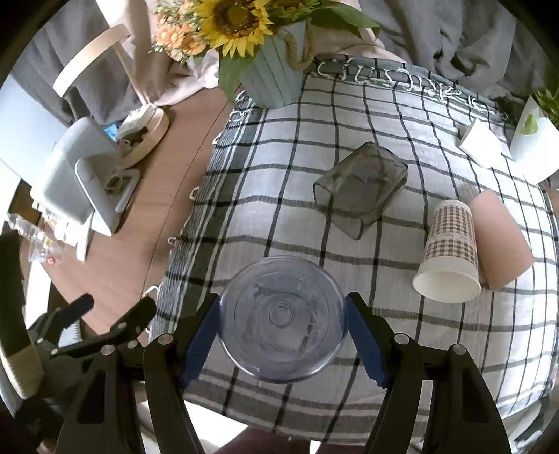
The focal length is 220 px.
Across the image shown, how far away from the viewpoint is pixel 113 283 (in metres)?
0.273

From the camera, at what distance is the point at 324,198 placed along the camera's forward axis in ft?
0.698

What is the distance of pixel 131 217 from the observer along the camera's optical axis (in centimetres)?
31.4

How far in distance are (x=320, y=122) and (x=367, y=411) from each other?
15.54 inches

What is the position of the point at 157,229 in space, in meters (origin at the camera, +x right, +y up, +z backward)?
(-0.193, 0.017, -0.291)

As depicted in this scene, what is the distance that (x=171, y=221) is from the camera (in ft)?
0.949

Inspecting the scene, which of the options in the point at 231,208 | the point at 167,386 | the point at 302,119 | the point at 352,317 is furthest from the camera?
the point at 302,119

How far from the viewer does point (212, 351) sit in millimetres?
210

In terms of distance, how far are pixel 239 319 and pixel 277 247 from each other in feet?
0.464

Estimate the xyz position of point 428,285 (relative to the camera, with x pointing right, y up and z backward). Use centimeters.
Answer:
(14.6, -4.5, -17.7)

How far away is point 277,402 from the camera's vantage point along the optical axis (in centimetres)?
17.8

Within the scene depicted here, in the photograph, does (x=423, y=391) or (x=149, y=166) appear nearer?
(x=423, y=391)

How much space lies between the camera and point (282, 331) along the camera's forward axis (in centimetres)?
10.0

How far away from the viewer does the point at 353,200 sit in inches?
7.45

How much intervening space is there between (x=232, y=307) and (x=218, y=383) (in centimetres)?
15.9

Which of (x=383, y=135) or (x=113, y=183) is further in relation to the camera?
(x=113, y=183)

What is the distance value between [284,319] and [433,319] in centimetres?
18.5

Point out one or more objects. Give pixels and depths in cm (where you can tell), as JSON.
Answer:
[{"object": "clear bluish plastic cup", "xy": [282, 320]}, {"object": "checked cloth", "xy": [384, 115], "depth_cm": 29.1}, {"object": "pink cup", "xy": [503, 241]}, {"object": "white cup", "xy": [480, 143]}, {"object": "sunflower pot", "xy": [273, 80], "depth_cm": 27.5}, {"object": "checked paper cup", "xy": [449, 251], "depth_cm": 14.7}]
